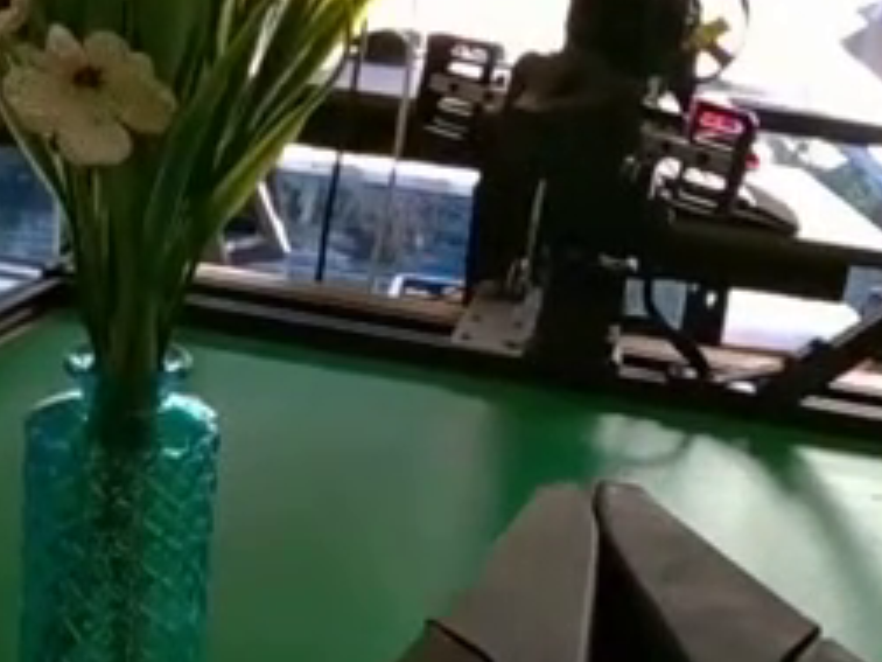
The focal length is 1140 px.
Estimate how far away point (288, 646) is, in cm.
43.4
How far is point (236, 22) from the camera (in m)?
0.277
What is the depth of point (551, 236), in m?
0.750
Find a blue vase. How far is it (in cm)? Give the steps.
Location: (117, 467)
Opposite edges: (22, 550), (208, 556)
Size in pixels = √((208 − 22)² + (556 − 550)²) = 186 px
Real size ≈ 5.3 cm
Depth = focal length × real size / size in pixels = 1140 × 5.3 / 186 = 32.5 cm
